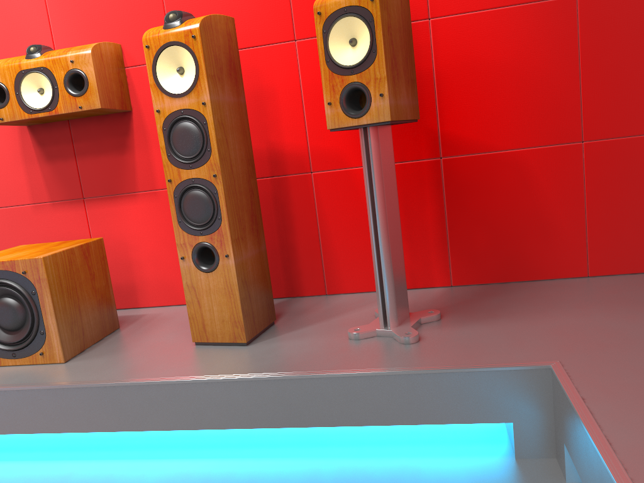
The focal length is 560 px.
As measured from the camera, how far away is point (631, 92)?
1942mm

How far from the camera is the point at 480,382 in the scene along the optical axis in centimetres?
141

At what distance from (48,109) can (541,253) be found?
1.93m

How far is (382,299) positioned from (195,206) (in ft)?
2.12

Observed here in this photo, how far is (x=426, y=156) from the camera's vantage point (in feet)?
6.90

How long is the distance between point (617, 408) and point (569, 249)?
3.39 ft

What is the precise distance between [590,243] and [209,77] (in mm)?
1473

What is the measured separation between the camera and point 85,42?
2253 mm

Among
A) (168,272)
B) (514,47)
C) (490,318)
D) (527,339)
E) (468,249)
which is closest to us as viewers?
(527,339)

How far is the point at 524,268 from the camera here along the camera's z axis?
6.94 ft

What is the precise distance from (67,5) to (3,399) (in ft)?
5.01

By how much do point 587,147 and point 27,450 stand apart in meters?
2.16

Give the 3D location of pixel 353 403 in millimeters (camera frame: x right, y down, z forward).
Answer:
(85, 432, 1486)

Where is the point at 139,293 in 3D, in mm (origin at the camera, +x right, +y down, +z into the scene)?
(-794, 225, 2422)

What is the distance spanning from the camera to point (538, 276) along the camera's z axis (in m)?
2.11

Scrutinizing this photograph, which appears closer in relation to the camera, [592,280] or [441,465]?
[441,465]

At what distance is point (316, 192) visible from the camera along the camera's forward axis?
2202 mm

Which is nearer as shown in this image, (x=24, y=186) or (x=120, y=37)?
(x=120, y=37)

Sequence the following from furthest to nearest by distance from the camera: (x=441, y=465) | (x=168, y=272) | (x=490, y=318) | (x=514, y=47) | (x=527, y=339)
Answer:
(x=168, y=272) → (x=514, y=47) → (x=490, y=318) → (x=527, y=339) → (x=441, y=465)

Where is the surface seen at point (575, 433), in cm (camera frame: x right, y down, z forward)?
(54, 41, 118)

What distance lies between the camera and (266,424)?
1543mm

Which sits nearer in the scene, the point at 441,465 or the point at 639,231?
the point at 441,465

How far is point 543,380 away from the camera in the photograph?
1.39 m
